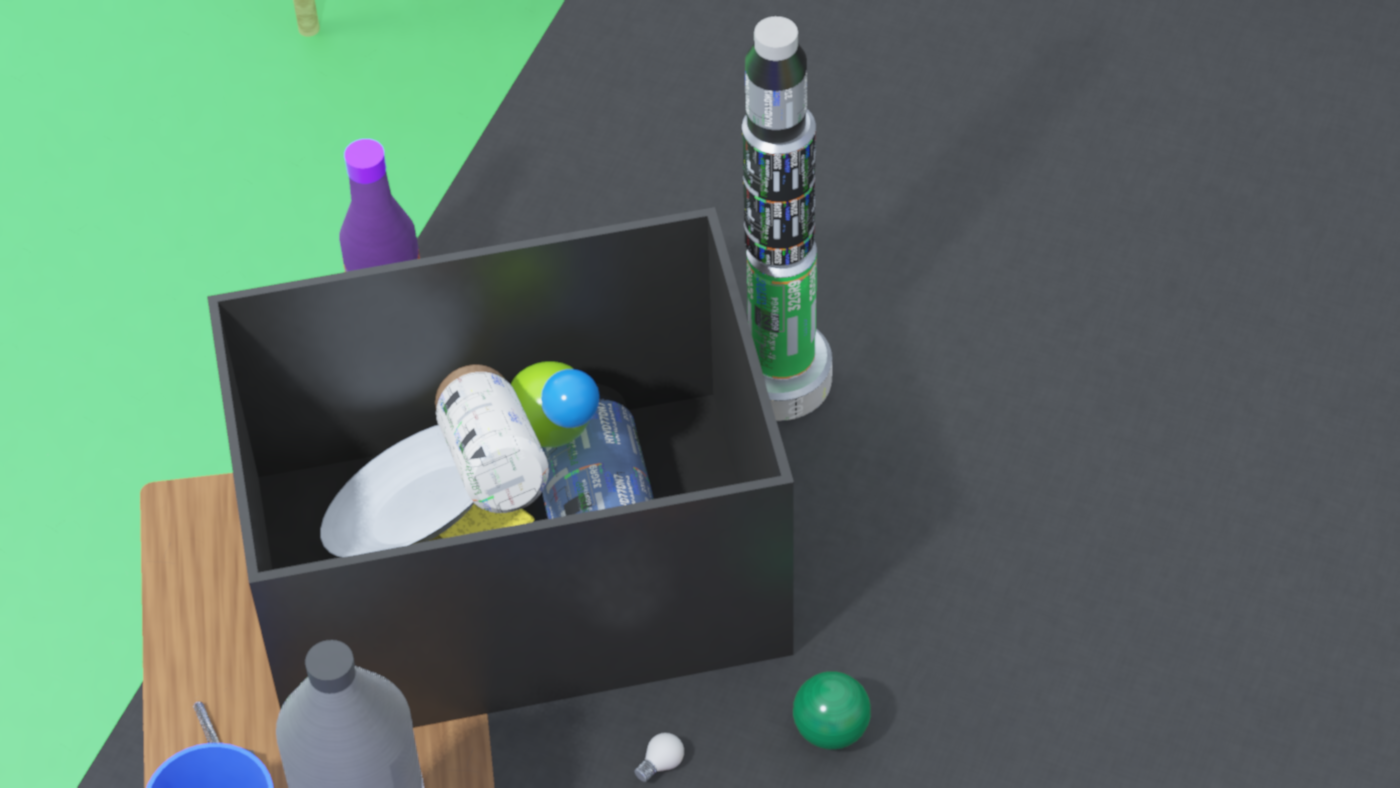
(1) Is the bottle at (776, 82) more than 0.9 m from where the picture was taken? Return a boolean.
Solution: True
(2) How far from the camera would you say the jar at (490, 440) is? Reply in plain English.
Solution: Its depth is about 2.15 m.
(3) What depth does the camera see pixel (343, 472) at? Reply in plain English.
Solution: Depth: 2.40 m.
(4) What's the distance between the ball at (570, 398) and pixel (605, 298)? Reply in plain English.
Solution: Straight line: 0.12 m.
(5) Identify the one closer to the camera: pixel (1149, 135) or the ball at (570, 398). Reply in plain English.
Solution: The ball at (570, 398), it seems.
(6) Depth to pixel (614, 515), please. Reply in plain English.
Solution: Depth: 2.10 m.
